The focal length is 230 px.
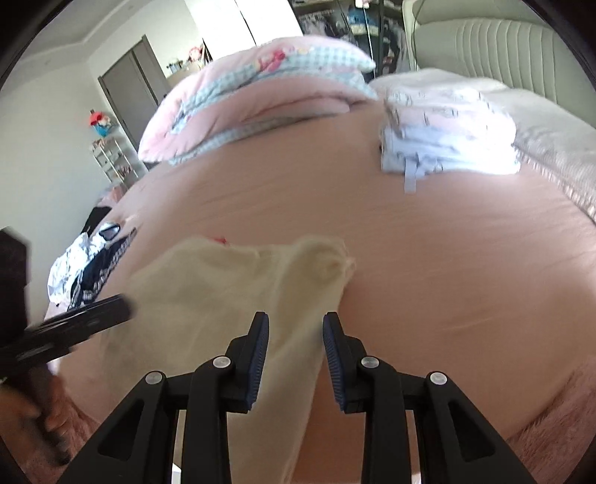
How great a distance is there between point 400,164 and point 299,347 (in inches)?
11.69

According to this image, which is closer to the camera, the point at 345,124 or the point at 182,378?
the point at 182,378

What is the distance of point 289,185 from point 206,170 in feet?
1.32

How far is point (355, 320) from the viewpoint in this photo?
0.616ft

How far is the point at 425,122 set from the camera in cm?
26.1

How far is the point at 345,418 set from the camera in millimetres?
134

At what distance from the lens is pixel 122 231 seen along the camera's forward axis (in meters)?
0.60

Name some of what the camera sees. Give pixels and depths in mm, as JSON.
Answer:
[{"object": "folded clothes", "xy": [447, 130], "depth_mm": 256}, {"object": "pillow", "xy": [260, 89], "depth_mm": 613}]

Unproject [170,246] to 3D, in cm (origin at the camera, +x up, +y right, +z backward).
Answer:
(2.1, -23.9, -38.7)

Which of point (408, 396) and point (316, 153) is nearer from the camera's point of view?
point (408, 396)

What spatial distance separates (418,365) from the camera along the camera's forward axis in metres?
0.14

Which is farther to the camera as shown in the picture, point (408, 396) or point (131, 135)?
point (131, 135)

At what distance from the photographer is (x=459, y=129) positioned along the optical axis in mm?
248

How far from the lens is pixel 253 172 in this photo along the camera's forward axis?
18.93 inches

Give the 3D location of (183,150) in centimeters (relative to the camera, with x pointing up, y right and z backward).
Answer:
(43.7, -46.8, -78.2)

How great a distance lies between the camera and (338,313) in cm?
19.8

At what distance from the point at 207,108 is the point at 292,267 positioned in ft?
2.62

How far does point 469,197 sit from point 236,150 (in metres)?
0.67
